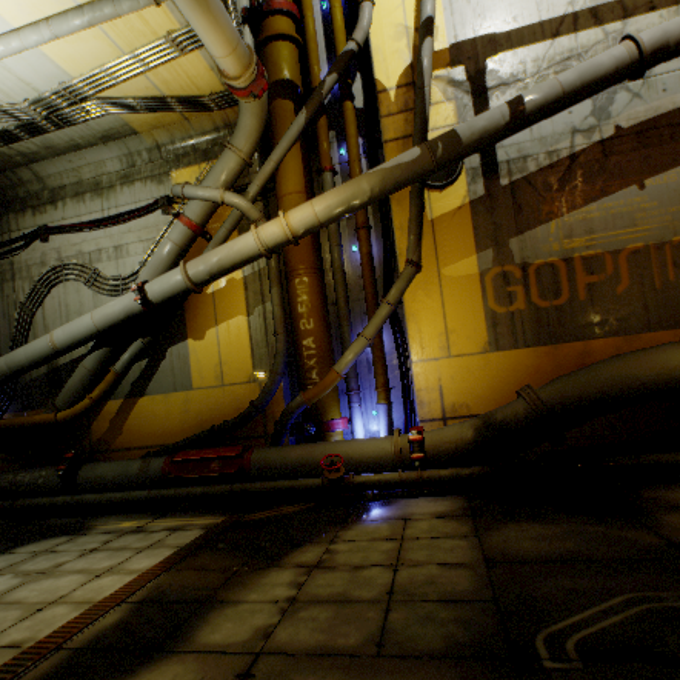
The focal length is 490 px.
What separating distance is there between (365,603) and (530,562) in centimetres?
149

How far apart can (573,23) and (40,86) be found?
8902 millimetres

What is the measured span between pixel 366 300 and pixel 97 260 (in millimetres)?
5833

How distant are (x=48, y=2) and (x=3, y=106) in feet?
8.34

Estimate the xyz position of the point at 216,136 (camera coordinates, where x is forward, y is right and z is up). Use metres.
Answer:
(9.90, -2.50, 4.03)

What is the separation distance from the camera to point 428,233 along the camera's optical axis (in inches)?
355

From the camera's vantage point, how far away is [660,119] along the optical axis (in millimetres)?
8511

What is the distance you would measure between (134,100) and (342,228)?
4315mm

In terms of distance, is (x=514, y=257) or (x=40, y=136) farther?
(x=40, y=136)

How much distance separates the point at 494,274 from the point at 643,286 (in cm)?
225

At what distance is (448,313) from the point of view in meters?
8.84

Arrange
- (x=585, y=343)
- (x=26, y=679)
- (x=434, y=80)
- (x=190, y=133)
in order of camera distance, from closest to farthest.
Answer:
(x=26, y=679) < (x=585, y=343) < (x=434, y=80) < (x=190, y=133)

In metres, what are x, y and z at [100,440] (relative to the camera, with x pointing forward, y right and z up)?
(9.89, -5.06, -2.13)

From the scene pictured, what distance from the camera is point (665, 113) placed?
851 cm

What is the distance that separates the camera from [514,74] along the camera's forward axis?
899cm

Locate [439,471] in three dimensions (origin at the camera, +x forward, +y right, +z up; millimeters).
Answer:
(7048, 1392, -1891)

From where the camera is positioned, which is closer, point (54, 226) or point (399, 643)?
point (399, 643)

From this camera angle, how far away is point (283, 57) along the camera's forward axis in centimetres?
957

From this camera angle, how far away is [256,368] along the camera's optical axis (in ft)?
30.8

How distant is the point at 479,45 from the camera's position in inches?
360

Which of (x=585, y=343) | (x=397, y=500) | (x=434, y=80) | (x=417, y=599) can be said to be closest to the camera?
(x=417, y=599)

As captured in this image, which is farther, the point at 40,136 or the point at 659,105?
the point at 40,136

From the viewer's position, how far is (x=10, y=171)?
1039 centimetres
